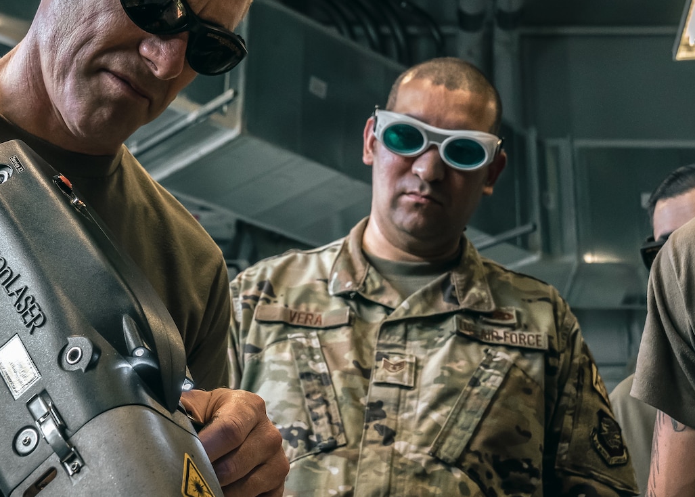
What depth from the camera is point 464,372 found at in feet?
7.41

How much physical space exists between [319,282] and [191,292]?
103cm

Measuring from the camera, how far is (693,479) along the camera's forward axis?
1559 millimetres

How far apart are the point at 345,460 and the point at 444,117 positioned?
2.85 feet

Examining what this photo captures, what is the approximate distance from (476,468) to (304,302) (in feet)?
1.88

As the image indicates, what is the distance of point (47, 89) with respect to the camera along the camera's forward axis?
1.36 metres

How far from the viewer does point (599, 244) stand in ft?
21.2

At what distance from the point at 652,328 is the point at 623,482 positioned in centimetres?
78

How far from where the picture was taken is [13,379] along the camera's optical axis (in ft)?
2.89

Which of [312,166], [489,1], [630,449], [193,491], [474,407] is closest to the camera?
[193,491]

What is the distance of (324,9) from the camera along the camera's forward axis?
664cm

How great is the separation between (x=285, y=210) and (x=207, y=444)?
4.92 m

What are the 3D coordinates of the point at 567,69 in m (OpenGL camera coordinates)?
(1.52, 1.24, -7.18)

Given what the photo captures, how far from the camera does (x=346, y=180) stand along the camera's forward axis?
18.2 ft

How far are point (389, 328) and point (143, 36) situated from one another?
1.17 m

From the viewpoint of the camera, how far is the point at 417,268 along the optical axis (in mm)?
2492

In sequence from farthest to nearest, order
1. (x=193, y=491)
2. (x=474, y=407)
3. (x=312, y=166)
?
(x=312, y=166)
(x=474, y=407)
(x=193, y=491)

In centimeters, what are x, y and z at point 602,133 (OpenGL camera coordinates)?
(174, 78, -706)

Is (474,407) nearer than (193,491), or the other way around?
(193,491)

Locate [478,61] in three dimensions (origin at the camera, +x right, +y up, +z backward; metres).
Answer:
(0.88, 1.25, -6.94)

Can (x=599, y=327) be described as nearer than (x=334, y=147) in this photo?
No

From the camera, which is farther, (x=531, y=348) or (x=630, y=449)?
(x=630, y=449)

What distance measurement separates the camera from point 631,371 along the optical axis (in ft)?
22.4
